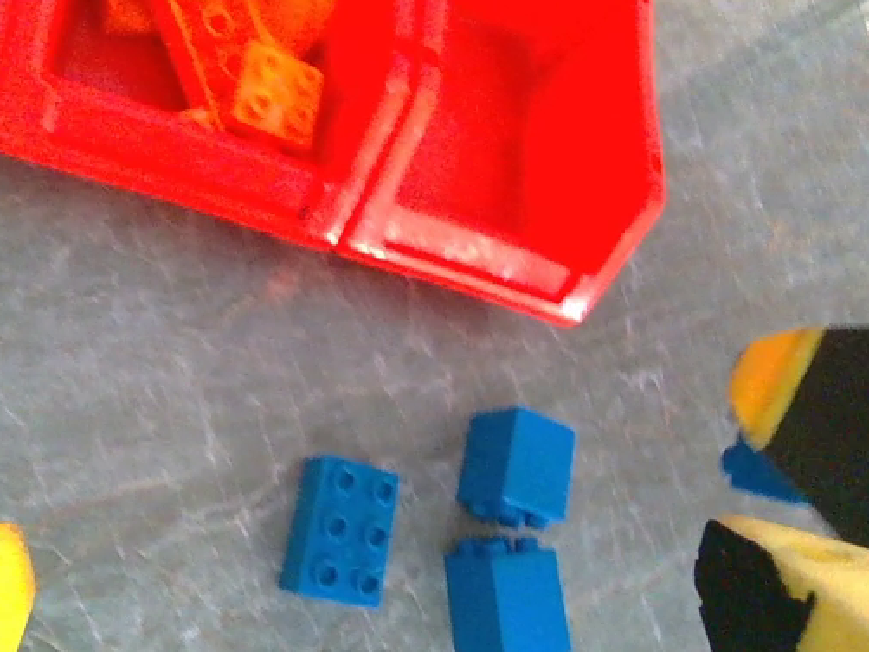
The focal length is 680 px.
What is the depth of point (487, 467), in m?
0.28
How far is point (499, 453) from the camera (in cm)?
27.3
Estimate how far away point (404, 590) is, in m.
0.27
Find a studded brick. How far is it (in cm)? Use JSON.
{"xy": [343, 530], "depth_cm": 23.8}
